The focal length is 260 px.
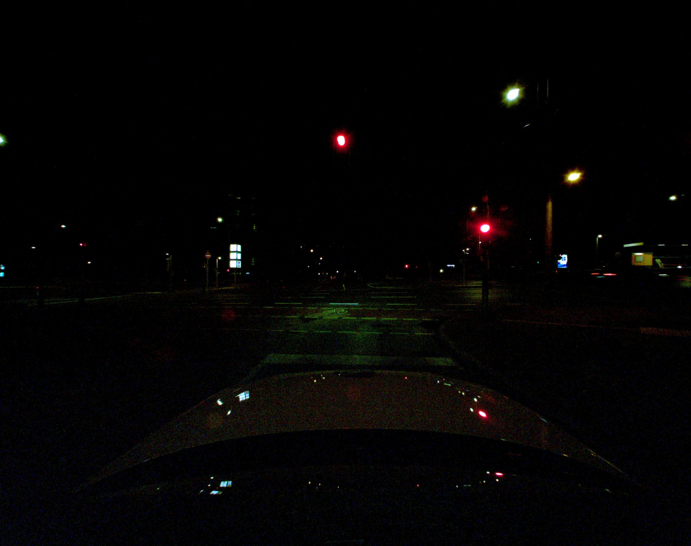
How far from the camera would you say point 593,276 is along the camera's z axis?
20.9 m

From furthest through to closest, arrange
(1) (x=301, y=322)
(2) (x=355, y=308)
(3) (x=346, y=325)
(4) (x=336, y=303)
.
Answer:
1. (4) (x=336, y=303)
2. (2) (x=355, y=308)
3. (1) (x=301, y=322)
4. (3) (x=346, y=325)

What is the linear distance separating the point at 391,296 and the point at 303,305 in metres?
6.62

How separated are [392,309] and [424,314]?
1.61m

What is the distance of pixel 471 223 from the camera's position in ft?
160

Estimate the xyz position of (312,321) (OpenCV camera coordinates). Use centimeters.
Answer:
(-124, 161, 837)

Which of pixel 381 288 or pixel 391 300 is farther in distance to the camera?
pixel 381 288

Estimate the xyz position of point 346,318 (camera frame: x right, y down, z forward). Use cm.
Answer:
(-13, 160, 895)

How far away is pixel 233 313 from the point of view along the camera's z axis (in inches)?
406

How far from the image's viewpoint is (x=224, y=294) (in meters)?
21.8

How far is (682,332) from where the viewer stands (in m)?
5.68

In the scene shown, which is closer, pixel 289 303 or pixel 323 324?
pixel 323 324

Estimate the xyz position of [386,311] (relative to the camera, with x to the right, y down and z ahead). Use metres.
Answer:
(1.49, 1.61, 10.66)

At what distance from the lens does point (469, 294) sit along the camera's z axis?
56.7ft

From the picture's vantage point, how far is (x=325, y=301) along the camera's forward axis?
14.4m

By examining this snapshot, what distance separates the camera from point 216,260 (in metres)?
66.3

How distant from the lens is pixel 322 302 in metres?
14.0

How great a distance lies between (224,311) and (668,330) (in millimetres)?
13440

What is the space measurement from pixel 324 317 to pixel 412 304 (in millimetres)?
5478

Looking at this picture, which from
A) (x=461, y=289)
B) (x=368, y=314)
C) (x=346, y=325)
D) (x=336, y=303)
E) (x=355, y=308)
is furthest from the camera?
(x=461, y=289)

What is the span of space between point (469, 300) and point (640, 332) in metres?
8.47

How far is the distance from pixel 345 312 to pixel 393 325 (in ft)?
9.92

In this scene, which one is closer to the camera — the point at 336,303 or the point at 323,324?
the point at 323,324
